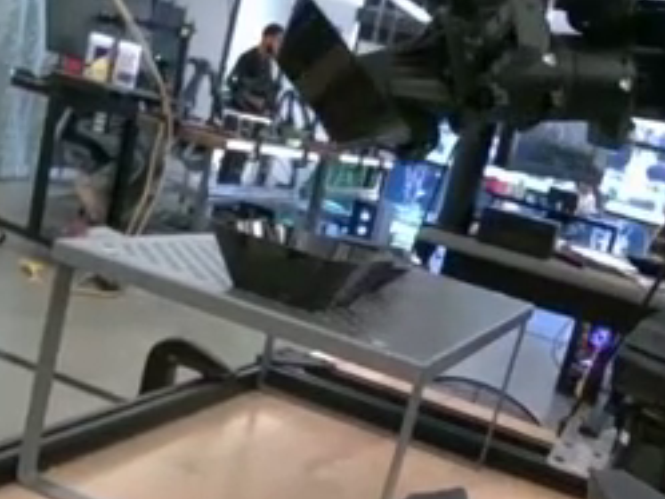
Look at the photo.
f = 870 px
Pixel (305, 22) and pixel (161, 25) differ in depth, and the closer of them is pixel (305, 22).
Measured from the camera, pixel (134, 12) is 4.61 metres away.
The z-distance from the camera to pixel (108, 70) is 4.36 metres.
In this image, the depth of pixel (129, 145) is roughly 4.44 metres.
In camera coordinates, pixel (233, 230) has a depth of 0.51 metres.
